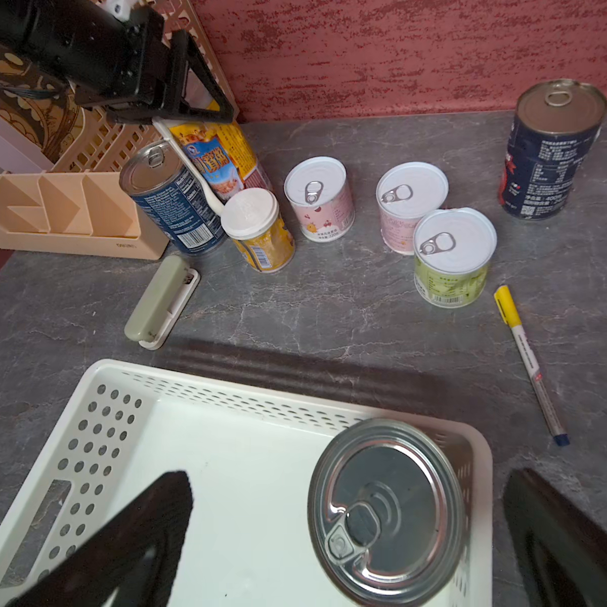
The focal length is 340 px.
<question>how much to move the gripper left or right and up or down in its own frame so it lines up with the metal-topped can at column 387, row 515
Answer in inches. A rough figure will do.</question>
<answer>1 in to the right, 4 in down</answer>
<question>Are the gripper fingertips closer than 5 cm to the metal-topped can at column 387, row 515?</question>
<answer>no</answer>
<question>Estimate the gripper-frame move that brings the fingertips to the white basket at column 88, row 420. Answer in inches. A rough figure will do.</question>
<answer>9 in to the left, 5 in down, 6 in forward</answer>
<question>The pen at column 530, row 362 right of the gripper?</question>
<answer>yes</answer>
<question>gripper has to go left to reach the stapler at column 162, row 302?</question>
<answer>yes</answer>
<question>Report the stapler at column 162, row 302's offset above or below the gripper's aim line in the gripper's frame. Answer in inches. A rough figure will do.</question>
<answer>4 in down</answer>
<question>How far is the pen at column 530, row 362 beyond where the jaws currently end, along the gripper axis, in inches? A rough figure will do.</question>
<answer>7 in</answer>
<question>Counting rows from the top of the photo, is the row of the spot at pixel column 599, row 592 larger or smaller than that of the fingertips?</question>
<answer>larger</answer>
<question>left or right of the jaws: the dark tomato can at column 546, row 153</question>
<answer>right</answer>
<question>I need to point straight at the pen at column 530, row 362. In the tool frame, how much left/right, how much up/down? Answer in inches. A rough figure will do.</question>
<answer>7 in to the right, 4 in down</answer>
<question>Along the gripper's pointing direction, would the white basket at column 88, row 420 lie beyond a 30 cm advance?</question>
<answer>no</answer>
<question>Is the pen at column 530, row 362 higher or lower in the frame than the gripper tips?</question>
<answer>higher</answer>
